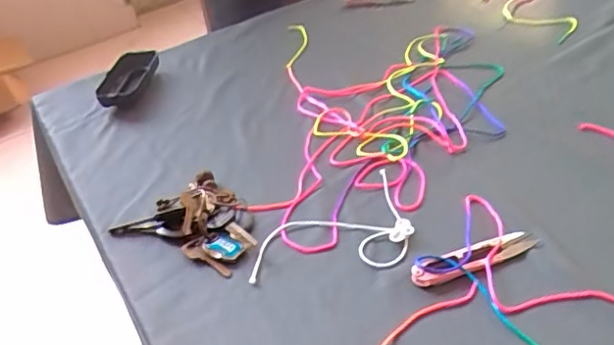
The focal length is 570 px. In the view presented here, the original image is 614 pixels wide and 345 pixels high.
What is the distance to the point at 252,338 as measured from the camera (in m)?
0.414

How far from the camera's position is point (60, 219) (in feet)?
2.846

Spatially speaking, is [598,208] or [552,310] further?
[598,208]

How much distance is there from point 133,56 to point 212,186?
369 mm

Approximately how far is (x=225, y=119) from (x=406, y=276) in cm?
32.4

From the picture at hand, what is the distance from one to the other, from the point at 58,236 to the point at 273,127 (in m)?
1.256

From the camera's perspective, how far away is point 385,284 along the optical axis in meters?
0.437

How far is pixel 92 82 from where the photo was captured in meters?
0.756

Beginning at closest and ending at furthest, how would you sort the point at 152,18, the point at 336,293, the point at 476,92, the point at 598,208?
the point at 336,293
the point at 598,208
the point at 476,92
the point at 152,18

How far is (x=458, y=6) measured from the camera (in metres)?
0.862

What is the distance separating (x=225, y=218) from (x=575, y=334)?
288mm

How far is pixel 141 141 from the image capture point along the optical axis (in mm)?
636

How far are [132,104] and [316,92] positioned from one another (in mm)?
233

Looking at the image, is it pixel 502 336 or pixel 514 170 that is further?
pixel 514 170

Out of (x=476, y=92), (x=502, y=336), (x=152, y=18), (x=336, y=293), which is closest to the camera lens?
(x=502, y=336)

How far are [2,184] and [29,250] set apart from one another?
0.788 ft

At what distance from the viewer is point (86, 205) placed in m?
0.567

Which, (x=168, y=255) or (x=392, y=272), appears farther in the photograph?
(x=168, y=255)

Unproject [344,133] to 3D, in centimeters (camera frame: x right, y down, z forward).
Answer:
(4.0, -4.1, 60.2)

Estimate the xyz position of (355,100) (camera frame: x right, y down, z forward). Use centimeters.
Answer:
(5.6, -8.4, 66.5)

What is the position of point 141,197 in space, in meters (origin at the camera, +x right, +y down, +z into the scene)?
(-0.161, 0.024, 0.555)

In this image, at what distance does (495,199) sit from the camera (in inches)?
19.88

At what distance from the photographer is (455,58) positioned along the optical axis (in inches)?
28.45
